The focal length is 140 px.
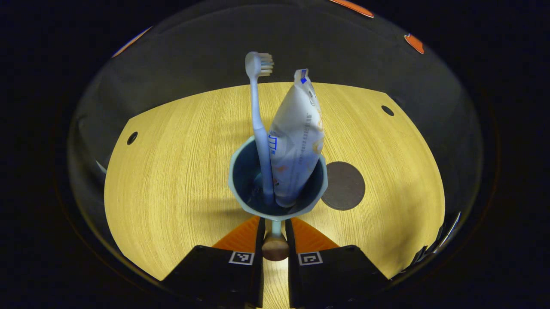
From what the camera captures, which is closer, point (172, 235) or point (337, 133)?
point (172, 235)

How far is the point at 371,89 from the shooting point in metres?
0.388

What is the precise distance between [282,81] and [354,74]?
254 mm

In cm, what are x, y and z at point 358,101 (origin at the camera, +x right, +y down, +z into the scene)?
(27.9, -21.3, 35.4)

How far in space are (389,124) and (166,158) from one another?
0.645 m

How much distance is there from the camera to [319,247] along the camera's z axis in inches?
3.16

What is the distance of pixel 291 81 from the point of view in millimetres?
356

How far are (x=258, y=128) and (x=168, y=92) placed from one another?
401 millimetres

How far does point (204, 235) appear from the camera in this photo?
0.183 m

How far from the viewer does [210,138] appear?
277 millimetres

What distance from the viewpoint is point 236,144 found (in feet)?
0.889

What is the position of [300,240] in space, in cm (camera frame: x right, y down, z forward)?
(2.3, 8.0, 9.5)

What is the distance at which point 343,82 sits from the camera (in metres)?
0.360

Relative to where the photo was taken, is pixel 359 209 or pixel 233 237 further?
pixel 359 209

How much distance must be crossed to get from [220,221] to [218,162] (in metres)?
0.128

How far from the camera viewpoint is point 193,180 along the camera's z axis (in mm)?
232

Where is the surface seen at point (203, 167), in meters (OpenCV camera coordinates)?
(-0.138, 0.021, 0.246)

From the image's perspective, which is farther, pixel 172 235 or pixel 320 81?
pixel 320 81

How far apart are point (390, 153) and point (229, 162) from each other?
39.3cm

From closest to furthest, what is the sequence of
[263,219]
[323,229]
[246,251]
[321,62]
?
[246,251]
[263,219]
[323,229]
[321,62]

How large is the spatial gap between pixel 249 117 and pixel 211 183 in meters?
0.186

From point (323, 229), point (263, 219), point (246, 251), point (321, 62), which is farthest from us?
point (321, 62)

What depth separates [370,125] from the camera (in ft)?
1.005
